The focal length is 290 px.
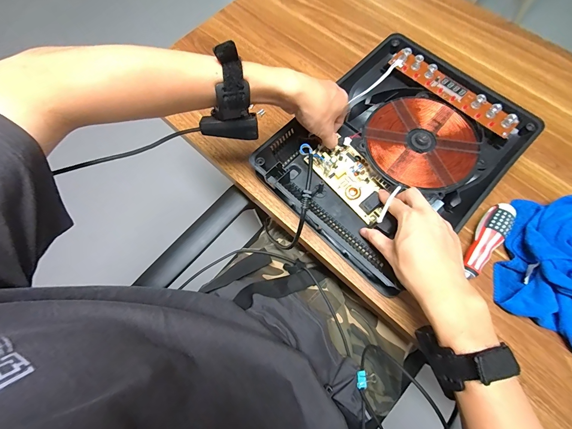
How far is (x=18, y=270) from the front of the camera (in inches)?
9.85

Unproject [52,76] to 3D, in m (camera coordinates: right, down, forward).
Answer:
(-0.197, -0.117, 0.242)

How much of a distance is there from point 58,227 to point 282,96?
279mm

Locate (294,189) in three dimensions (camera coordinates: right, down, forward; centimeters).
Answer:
(1.3, -3.7, 42.6)

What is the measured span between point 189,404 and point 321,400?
0.188 meters

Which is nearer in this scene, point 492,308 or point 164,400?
point 164,400

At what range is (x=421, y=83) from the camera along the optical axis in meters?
0.453

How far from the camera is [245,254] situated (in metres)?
0.545

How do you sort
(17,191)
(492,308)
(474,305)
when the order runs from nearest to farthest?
(17,191) < (474,305) < (492,308)

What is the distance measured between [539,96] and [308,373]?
0.604m

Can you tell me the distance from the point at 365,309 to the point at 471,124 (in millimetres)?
348

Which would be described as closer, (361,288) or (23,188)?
(23,188)

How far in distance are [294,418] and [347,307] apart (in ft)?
0.775

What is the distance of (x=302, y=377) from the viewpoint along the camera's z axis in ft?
1.241

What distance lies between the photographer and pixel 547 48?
21.36 inches

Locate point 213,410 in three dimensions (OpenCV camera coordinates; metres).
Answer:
(-0.070, 0.189, 0.278)

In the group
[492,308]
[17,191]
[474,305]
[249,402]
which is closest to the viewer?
[17,191]

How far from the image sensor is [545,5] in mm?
1559

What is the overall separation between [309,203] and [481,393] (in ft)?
0.898

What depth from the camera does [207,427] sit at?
256mm

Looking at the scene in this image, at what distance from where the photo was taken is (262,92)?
0.312 m

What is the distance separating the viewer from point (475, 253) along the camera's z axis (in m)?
0.388
